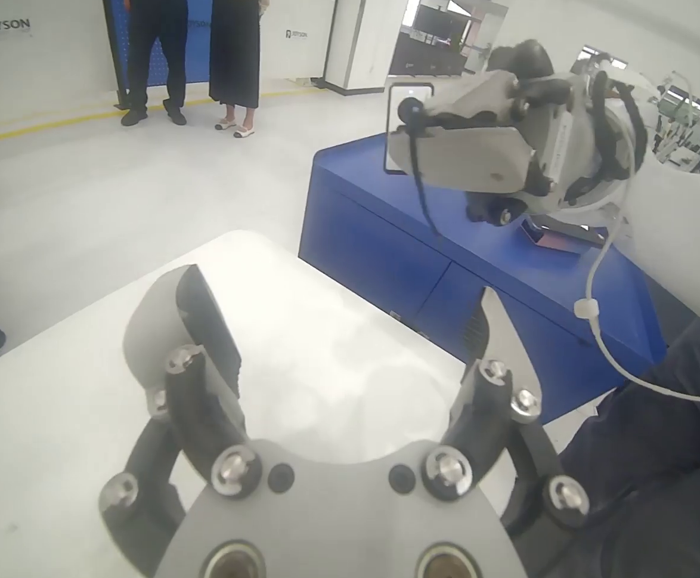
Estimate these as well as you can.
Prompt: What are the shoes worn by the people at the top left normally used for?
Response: They protect and cover the feet while walking or standing.

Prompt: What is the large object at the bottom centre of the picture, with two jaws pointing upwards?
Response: A robot gripper

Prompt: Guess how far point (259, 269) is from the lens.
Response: Around 19.7 inches

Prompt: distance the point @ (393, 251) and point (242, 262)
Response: Around 10.7 inches

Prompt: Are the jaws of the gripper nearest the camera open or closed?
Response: Open

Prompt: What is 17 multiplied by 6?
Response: 102

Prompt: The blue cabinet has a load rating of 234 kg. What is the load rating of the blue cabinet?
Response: The blue cabinet has a load rating of 234 kg.

